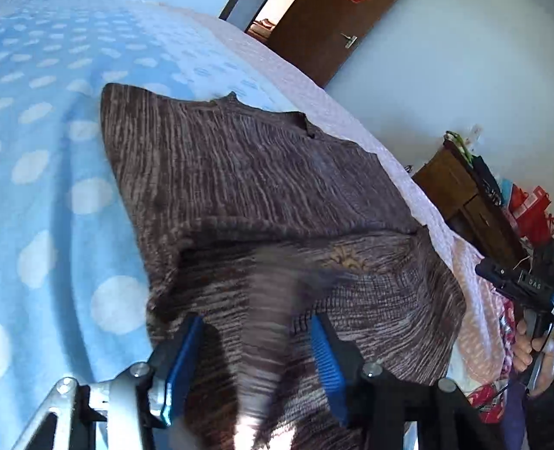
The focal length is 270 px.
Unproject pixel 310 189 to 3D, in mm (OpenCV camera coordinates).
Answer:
(31, -34, 246)

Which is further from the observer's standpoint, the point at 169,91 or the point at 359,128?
the point at 359,128

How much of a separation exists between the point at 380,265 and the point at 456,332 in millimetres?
161

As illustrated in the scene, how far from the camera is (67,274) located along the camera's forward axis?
96mm

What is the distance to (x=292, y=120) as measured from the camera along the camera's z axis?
36.4 cm

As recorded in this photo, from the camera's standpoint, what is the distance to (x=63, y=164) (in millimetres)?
127

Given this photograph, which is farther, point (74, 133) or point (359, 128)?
point (359, 128)

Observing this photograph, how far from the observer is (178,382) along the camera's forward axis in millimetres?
68

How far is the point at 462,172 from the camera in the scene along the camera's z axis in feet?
3.87

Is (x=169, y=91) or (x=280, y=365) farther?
(x=169, y=91)

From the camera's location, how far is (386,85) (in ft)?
6.10

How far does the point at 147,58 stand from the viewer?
0.896 feet

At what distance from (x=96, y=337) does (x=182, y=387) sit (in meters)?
0.05

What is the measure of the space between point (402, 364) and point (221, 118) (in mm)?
278

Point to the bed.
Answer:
(5, 200)

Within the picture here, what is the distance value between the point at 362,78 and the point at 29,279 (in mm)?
2482

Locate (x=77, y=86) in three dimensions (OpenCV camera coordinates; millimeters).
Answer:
(-187, -142, 174)

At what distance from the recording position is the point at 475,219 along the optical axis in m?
1.18
